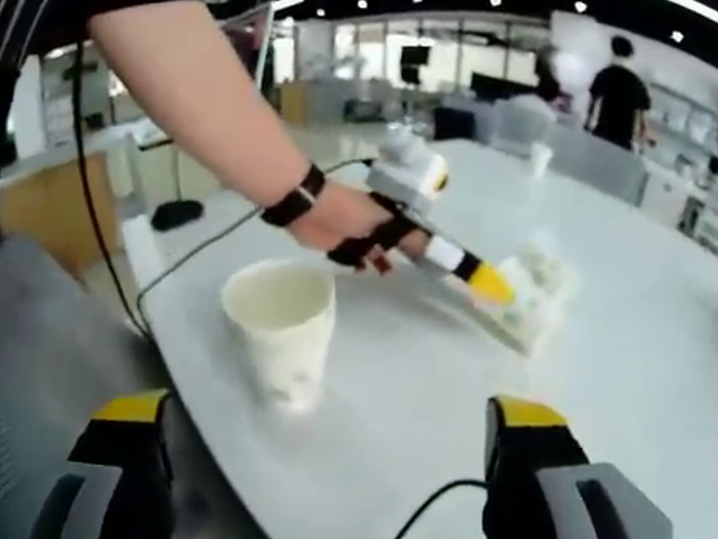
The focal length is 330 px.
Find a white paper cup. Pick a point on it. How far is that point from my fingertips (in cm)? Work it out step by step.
Where the fingertips would meet: pixel (354, 389), depth ≈ 12.8 cm
White paper cup: pixel (277, 303), depth ≈ 23.6 cm
Ahead = object depth - fingertip depth = 23.6 - 12.8 = 10.8 cm
Right of the fingertips ≈ -4.8 cm
Down from the fingertips ≈ -2.0 cm
Total distance = sqrt(ahead^2 + right^2 + down^2) = sqrt(10.8^2 + (-4.8)^2 + (-2.0)^2) = 12.0 cm
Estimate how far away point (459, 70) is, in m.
4.616
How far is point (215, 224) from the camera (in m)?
0.520
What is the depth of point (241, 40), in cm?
60.8
